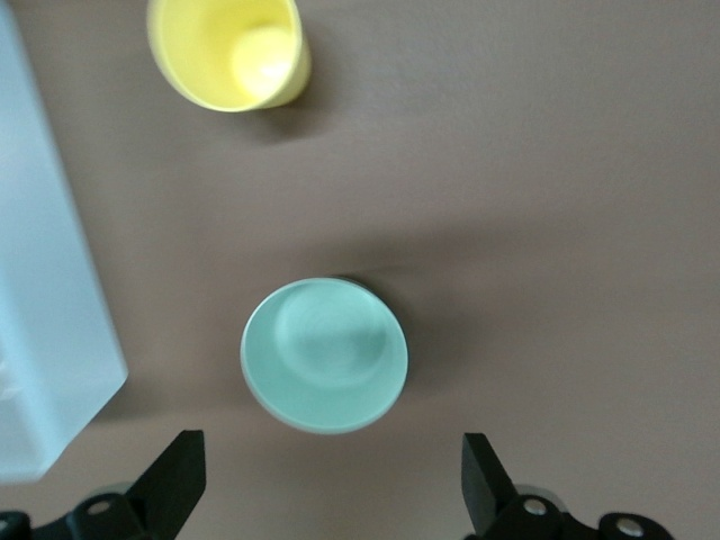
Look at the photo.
How do the point near [324, 356] and the surface at [206, 21] compare, which is closer to the camera?
the surface at [206, 21]
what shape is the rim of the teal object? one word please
round
Of the surface at [595, 307] and the surface at [398, 482], which is a longer way from the camera?
the surface at [398, 482]
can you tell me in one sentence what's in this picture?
a yellow cup, a teal cup or bowl and part of a pale blue translucent container sit on a plain greyish-brown surface, with two black gripper fingers at the bottom edge.
